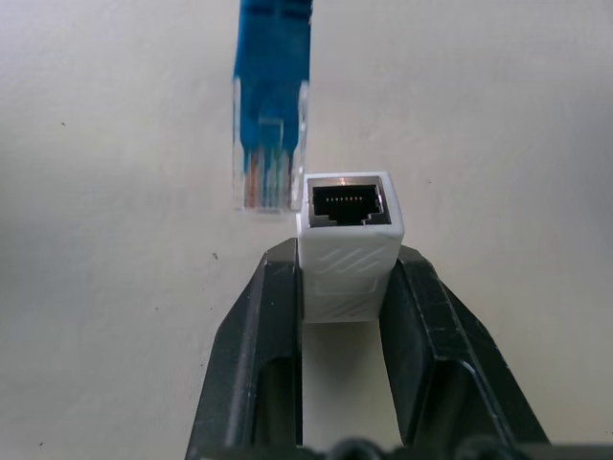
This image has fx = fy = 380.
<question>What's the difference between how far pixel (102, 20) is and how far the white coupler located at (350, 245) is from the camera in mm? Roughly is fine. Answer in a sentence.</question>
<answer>Relative to the camera, pixel (102, 20) is deeper than the white coupler located at (350, 245) by 82 millimetres.</answer>
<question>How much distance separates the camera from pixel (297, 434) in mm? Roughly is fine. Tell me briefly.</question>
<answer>Looking through the camera, pixel (297, 434) is about 67 millimetres away.</answer>
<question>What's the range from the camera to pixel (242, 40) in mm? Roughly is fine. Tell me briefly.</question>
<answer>From the lens, pixel (242, 40) is about 64 millimetres away.</answer>
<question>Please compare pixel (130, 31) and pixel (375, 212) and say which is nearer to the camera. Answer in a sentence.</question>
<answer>Looking at pixel (130, 31) and pixel (375, 212), what sits nearer the lens is pixel (375, 212).</answer>
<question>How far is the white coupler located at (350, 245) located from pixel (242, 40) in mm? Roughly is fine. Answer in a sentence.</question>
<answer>The segment joining the white coupler located at (350, 245) and pixel (242, 40) has a length of 42 millimetres.</answer>
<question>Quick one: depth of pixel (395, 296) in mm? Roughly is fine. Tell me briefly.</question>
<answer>Pixel (395, 296) appears at a camera distance of 79 millimetres.</answer>
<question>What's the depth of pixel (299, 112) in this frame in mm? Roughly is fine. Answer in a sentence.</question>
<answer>From where the picture was taken, pixel (299, 112) is about 68 millimetres away.</answer>
